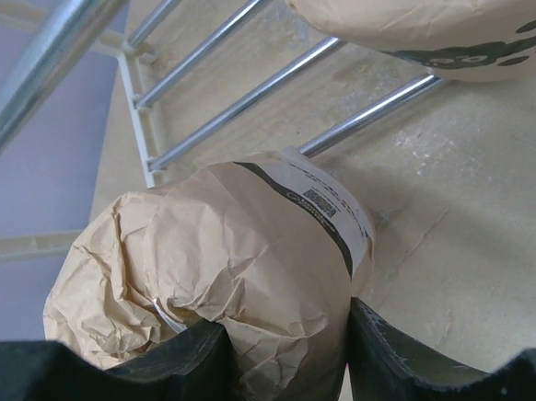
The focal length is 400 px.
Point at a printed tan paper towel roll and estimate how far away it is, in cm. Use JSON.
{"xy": [240, 245], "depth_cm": 10.1}
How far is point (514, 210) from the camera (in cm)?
20.4
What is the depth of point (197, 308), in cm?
10.2
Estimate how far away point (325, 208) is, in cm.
13.0
